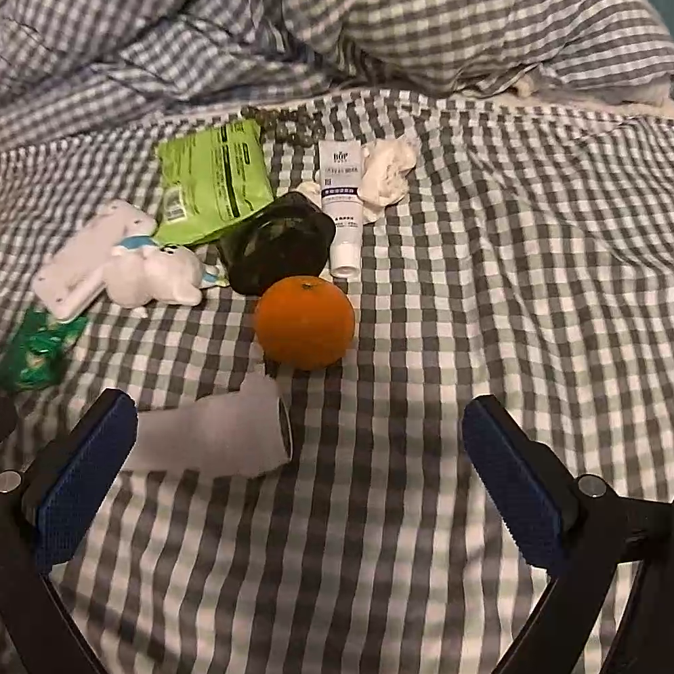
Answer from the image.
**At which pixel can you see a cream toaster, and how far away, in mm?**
Cream toaster not visible

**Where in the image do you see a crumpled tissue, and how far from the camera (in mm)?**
(387,171), 276 millimeters

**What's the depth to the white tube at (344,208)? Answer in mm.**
281

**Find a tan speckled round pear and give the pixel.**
Not visible

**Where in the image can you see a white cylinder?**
(227,435)

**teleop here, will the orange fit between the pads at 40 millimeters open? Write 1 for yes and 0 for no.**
0

